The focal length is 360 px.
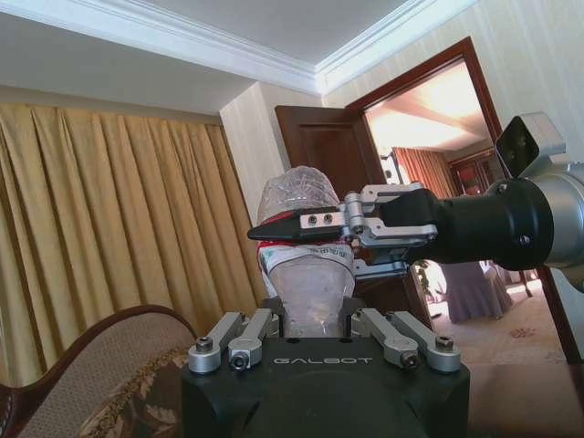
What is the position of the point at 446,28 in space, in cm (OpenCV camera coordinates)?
(97.6, -124.5, 227.1)

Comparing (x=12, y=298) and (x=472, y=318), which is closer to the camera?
(x=12, y=298)

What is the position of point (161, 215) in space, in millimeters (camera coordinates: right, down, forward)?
(-922, -55, 2493)

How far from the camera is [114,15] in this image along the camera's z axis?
1662 millimetres

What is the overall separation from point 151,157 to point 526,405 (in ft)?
8.401

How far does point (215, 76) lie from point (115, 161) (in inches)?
34.65

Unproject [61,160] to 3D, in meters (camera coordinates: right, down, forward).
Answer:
(-1.385, -0.380, 2.125)

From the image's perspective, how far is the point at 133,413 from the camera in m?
1.269

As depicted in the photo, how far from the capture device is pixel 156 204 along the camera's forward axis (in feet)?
8.160

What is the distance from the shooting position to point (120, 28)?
65.78 inches

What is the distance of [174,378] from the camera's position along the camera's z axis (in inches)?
55.04

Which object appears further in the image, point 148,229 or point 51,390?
point 148,229

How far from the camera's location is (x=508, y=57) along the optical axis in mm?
2080

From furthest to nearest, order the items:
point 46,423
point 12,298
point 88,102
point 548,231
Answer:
point 88,102
point 12,298
point 46,423
point 548,231

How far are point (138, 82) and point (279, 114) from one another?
2.736 ft

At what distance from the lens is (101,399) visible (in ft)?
4.345

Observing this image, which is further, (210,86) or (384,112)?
(384,112)

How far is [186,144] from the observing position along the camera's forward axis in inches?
110.97

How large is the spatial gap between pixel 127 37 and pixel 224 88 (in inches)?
28.93

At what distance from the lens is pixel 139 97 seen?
7.286 ft

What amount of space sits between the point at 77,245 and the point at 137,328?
31.63 inches

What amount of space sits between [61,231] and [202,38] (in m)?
1.366

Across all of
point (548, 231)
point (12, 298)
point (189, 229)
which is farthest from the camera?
point (189, 229)
